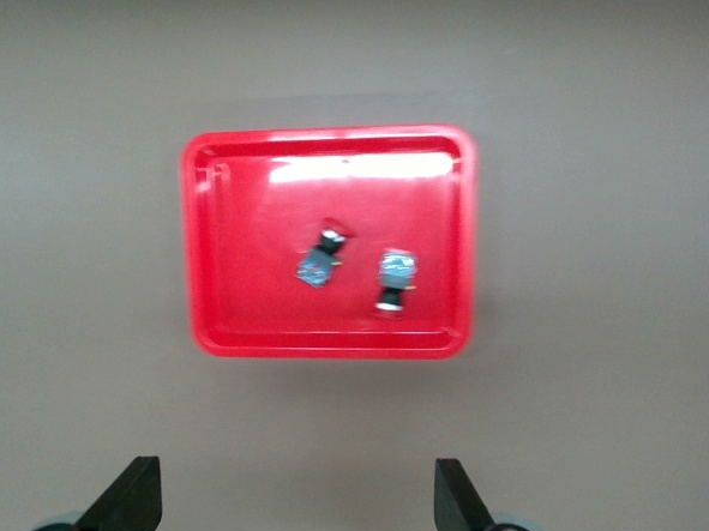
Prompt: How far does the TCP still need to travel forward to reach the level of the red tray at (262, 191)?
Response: approximately 410 mm

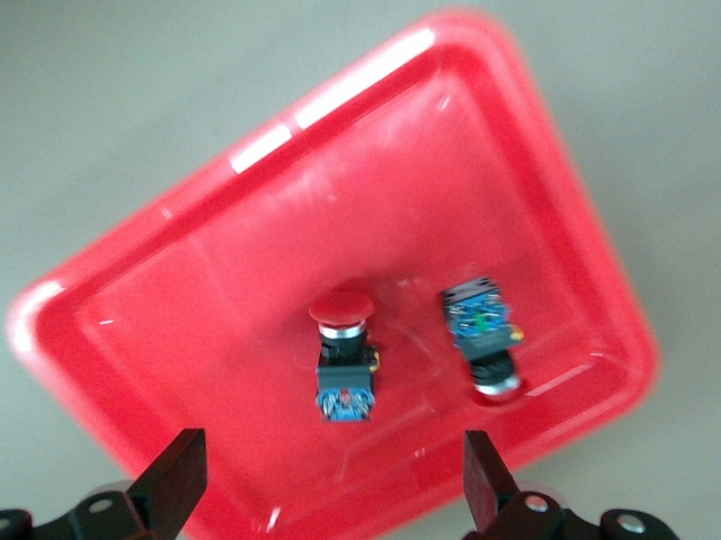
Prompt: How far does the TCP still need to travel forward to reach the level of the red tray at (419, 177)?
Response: approximately 111 mm

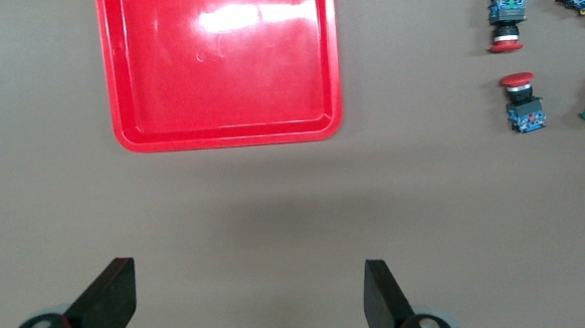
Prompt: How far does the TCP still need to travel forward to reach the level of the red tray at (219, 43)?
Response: approximately 418 mm

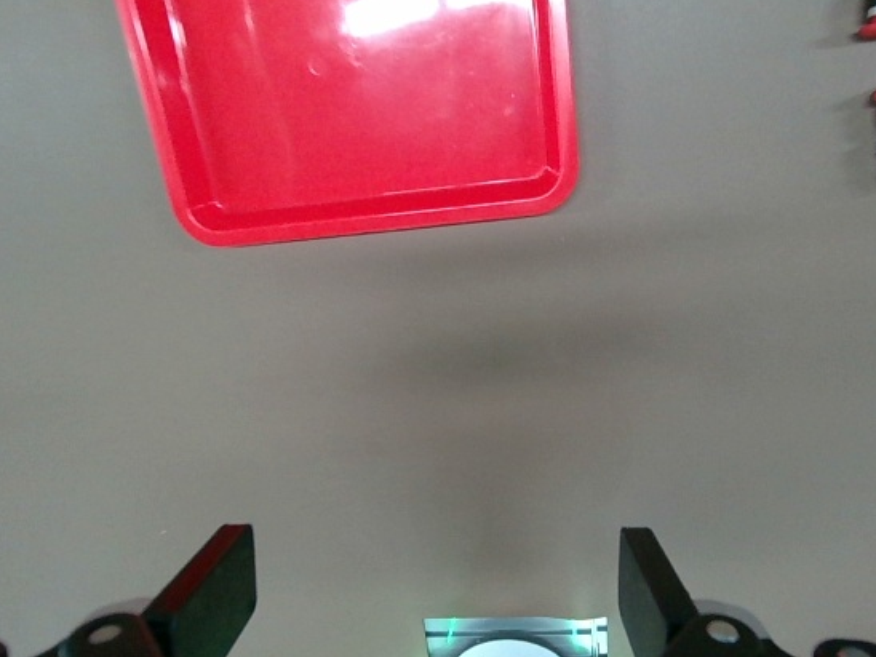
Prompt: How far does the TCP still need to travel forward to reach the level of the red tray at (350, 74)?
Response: approximately 346 mm

